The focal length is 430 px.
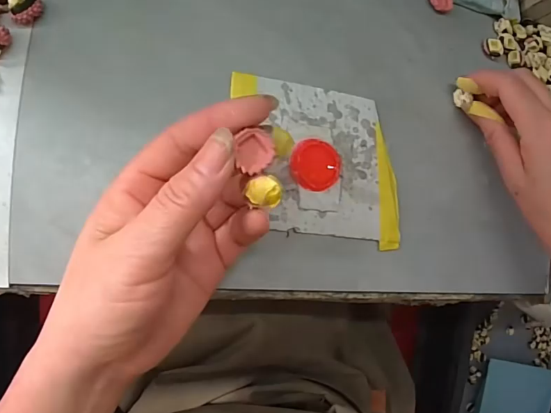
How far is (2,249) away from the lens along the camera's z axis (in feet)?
0.648

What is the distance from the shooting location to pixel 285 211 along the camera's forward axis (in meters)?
0.244

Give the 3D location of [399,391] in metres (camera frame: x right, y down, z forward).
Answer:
(0.135, 0.185, 0.403)

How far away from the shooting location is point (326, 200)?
0.820 ft

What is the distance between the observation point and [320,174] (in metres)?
0.246

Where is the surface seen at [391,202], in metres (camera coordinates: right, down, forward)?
(0.073, -0.004, 0.264)

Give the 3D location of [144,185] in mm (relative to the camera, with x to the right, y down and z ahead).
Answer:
(-56, -10, 181)

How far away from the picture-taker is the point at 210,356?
12.92 inches

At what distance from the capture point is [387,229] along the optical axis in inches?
10.24

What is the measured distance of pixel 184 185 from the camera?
170 millimetres

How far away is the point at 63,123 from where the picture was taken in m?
0.214

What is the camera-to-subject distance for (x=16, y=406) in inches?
6.68
